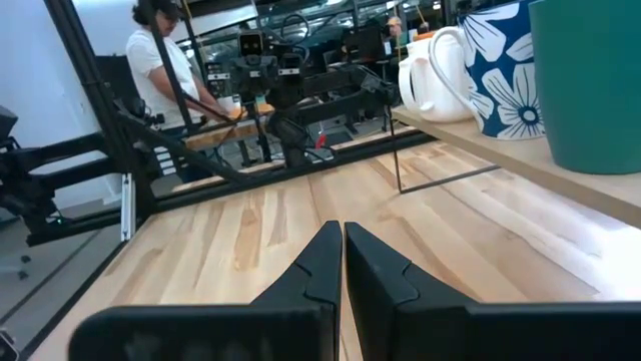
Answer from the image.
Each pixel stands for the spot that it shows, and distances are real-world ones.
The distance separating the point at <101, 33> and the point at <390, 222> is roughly 365.4 centimetres.
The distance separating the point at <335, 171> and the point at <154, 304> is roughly 42.7 centimetres.
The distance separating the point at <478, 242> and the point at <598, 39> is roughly 27.6 centimetres.
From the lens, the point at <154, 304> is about 41.8 centimetres away.
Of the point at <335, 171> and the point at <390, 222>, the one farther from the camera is the point at <335, 171>.
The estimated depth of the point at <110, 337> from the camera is 3.5 centimetres.
